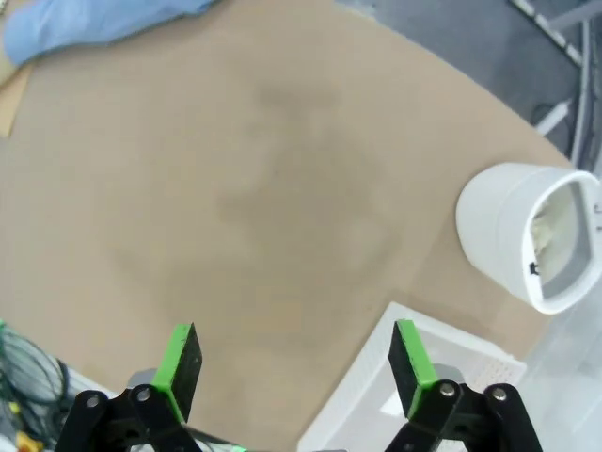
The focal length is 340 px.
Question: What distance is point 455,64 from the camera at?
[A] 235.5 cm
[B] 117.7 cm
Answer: B

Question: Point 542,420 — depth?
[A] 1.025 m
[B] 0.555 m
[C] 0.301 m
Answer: A

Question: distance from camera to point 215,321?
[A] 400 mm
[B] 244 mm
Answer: A

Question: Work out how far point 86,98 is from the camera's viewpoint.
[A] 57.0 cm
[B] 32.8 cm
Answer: B

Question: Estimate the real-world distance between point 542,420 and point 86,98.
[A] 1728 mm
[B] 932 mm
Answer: A

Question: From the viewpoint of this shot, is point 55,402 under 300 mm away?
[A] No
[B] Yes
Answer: A

